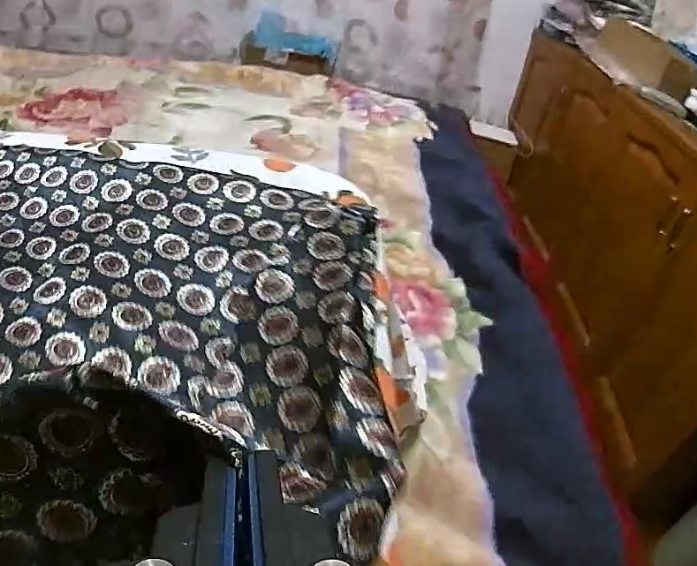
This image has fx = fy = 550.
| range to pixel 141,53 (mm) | 1764 |
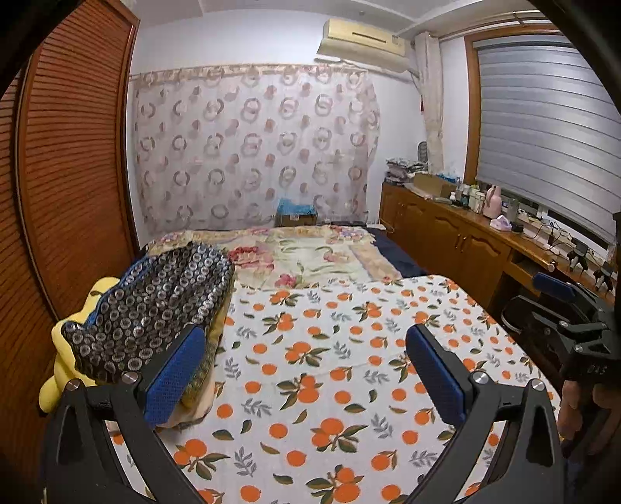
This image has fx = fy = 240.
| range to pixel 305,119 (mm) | 1720 |
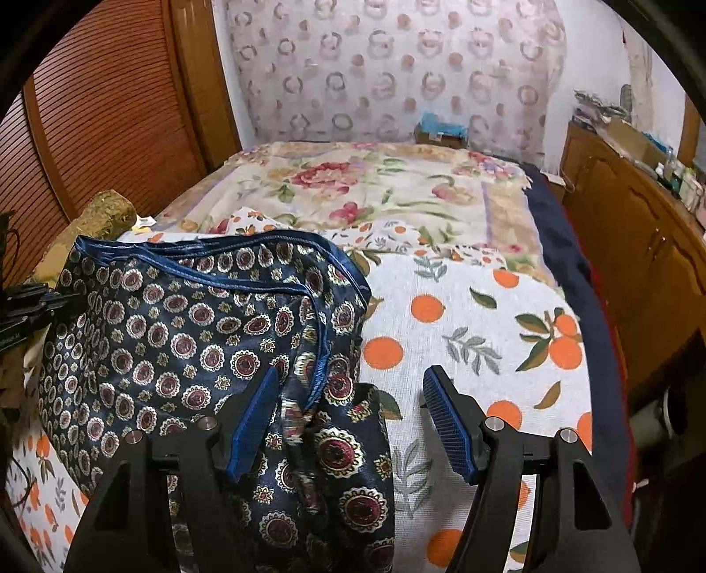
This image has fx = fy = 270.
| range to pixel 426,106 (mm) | 1328 |
